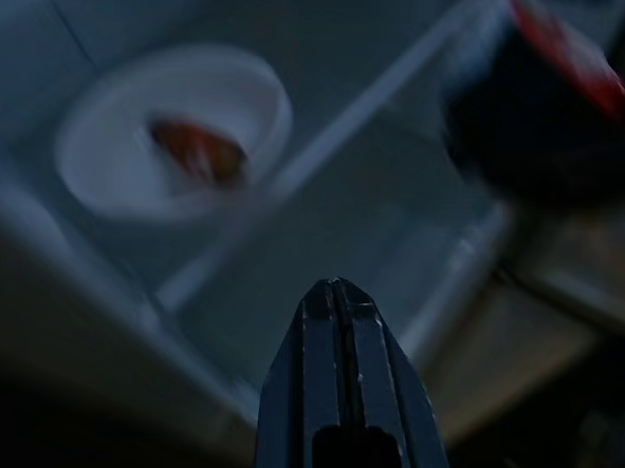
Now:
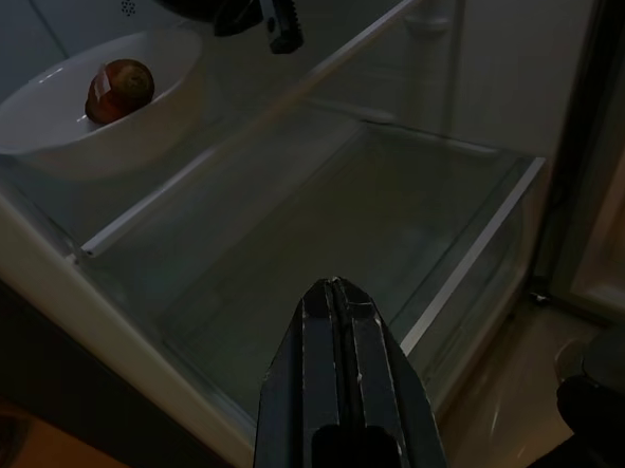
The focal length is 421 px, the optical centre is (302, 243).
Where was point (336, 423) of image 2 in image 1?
on the gripper
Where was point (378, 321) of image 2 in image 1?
on the gripper
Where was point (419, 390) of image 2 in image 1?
on the gripper
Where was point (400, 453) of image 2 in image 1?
on the gripper
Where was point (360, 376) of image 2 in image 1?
on the gripper
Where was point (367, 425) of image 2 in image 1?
on the gripper
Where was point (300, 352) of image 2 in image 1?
on the gripper
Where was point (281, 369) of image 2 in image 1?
on the gripper
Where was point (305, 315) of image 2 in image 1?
on the gripper
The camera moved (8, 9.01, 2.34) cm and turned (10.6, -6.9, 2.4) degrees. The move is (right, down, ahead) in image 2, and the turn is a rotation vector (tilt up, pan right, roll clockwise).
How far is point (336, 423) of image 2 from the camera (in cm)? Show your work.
Same point in image 1: it moves with the camera, so can't triangulate
Depth ≈ 6.5 cm
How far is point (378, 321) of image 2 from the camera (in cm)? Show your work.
Same point in image 1: it moves with the camera, so can't triangulate
Depth ≈ 8.5 cm
